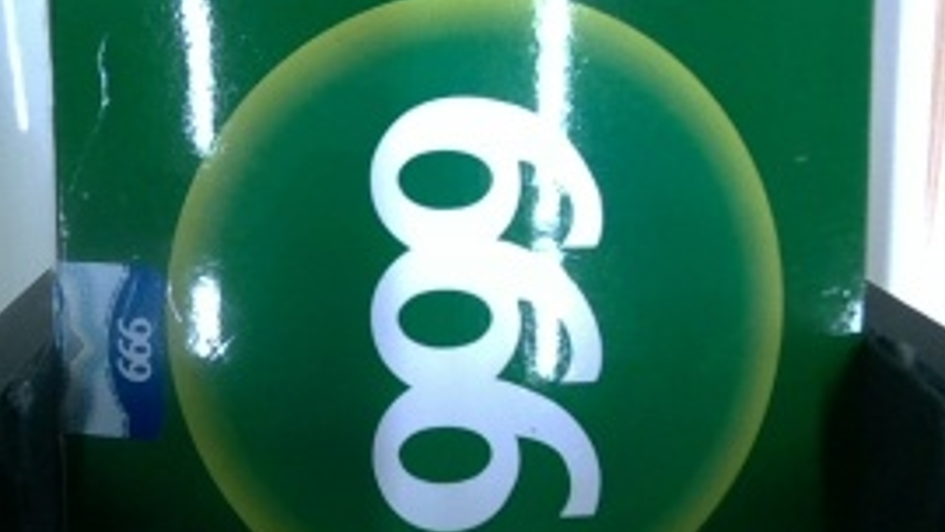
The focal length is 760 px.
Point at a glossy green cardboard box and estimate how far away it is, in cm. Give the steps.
Location: (463, 57)
Edges: (64, 243), (862, 243)
Span in pixels = 862 − 64 = 798 px
Physical span ≈ 7.6 cm
Distance from the camera = focal length × physical span ÷ span in pixels = 760 × 7.6 ÷ 798 = 7.2 cm
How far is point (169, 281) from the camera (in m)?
0.070
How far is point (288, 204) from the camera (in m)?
0.070
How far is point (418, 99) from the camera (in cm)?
6.9
